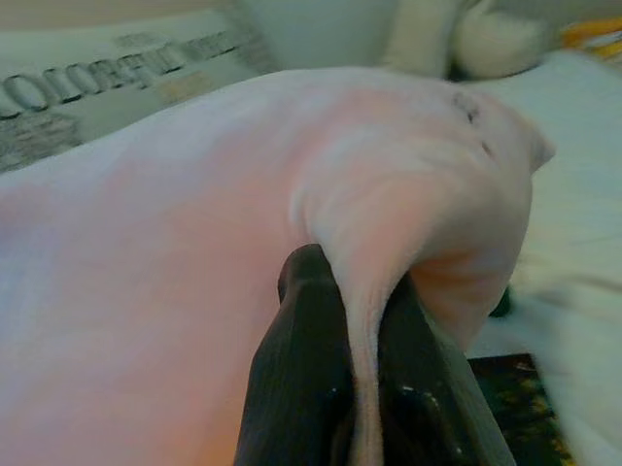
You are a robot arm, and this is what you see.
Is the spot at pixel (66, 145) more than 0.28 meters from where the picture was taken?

Yes

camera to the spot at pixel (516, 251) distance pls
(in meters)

0.124

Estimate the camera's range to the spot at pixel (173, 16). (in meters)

0.882

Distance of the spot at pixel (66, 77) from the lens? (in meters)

0.616

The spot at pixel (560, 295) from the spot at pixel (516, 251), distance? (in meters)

0.273

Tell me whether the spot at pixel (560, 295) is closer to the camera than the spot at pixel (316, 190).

No

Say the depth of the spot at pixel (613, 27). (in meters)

0.921

